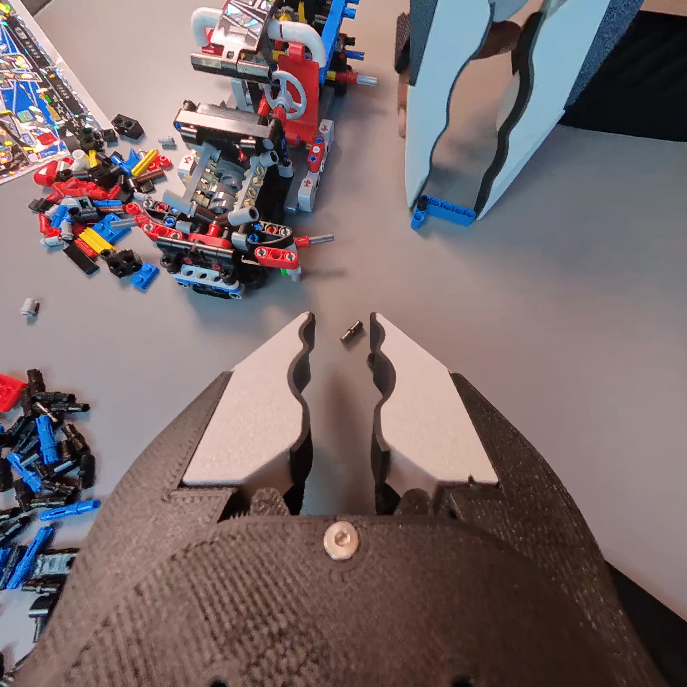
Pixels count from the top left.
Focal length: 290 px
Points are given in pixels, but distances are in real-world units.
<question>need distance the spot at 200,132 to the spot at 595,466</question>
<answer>27.8 cm</answer>
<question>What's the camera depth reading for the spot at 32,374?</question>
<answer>15.5 cm</answer>
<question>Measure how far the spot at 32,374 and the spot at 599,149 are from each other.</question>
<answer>40.9 cm</answer>
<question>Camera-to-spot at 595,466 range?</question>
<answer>15.7 cm</answer>
